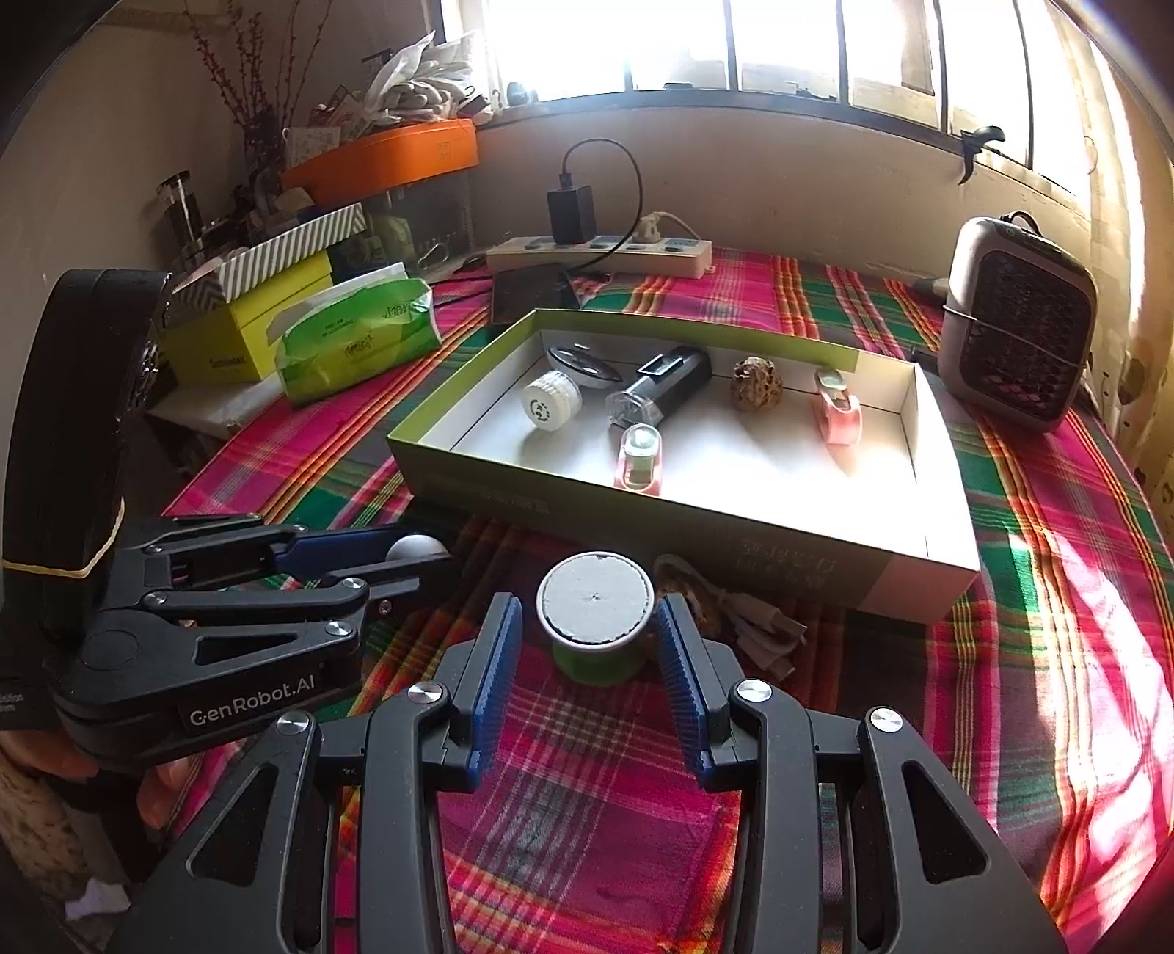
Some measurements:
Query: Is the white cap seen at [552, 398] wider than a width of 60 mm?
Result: No.
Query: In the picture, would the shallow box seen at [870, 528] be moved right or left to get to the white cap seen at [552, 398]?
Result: Left.
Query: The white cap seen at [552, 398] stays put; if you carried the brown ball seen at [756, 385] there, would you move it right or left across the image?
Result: Left.
